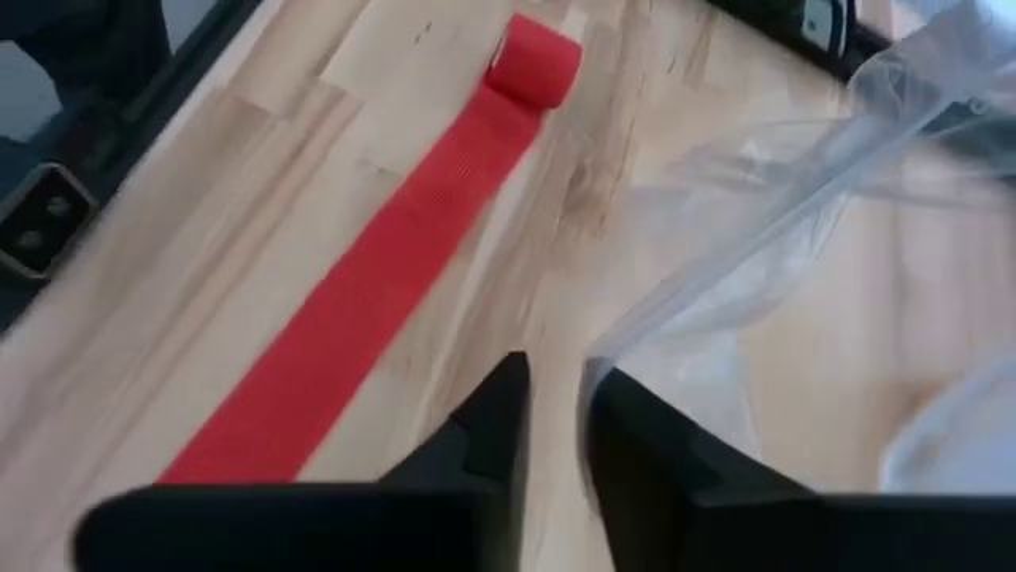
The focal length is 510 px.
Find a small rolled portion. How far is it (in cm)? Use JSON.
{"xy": [534, 59], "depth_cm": 32.6}
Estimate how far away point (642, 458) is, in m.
0.068
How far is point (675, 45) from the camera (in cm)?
43.9
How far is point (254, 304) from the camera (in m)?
0.266
